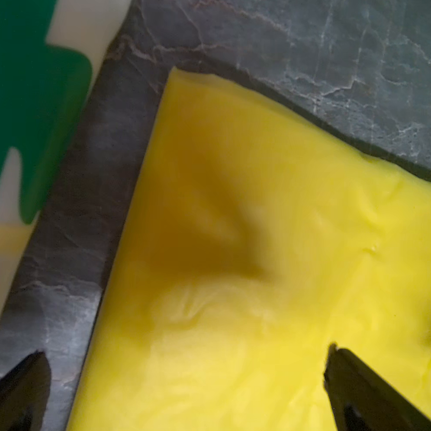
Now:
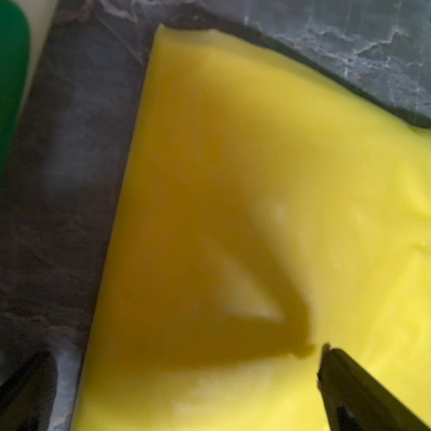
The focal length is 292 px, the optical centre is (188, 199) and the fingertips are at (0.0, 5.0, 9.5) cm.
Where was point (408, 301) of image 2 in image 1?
[360, 295]
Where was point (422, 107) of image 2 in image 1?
[376, 140]
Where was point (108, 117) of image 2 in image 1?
[129, 132]
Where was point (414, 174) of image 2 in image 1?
[364, 191]
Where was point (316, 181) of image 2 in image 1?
[288, 192]
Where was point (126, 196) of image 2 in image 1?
[138, 194]
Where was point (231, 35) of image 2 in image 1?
[225, 78]
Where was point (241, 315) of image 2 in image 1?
[223, 295]
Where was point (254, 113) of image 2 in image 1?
[241, 136]
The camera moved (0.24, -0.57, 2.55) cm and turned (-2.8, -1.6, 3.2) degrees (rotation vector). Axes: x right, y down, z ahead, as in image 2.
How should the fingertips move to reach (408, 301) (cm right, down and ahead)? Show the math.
In image 1: (360, 295)
Lens distortion: small
Without the rotation = (360, 295) rotated by (2.8, 1.6, -3.2) degrees = (373, 271)
Shift in x = 373 - 408 = -35 px
Pixels from centre = 373 - 188 = 185 px
Depth = (focal length * move right - pixels from centre * move ahead) / shift = (292 * 0.24 - 185 * 2.55) / (-35) = (70.08 - 471.75) / (-35) = -401.67 / (-35) = 11.5 cm
Right of the camera ≈ 8.7 cm
Down from the camera ≈ 3.8 cm
From the fingertips = (right, down, depth) - fingertips = (8.7, 3.8, 11.5) - (0.0, 5.0, 9.5) = (8.7, -1.2, 2.0) cm
Between the fingers? no
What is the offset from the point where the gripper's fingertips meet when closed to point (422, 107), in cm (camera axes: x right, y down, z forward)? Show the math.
In image 1: (376, 140)
Lens distortion: small
Without the rotation = (376, 140) rotated by (2.8, 1.6, -3.2) degrees = (386, 113)
Shift in x = 386 - 422 = -36 px
Pixels from centre = 386 - 188 = 198 px
Depth = (focal length * move right - pixels from centre * move ahead) / shift = (292 * 0.24 - 198 * 2.55) / (-36) = (70.08 - 504.9) / (-36) = -434.82 / (-36) = 12.1 cm
Right of the camera ≈ 9.7 cm
Down from the camera ≈ -3.6 cm
From the fingertips = (right, down, depth) - fingertips = (9.7, -3.6, 12.1) - (0.0, 5.0, 9.5) = (9.7, -8.6, 2.6) cm
Between the fingers? no
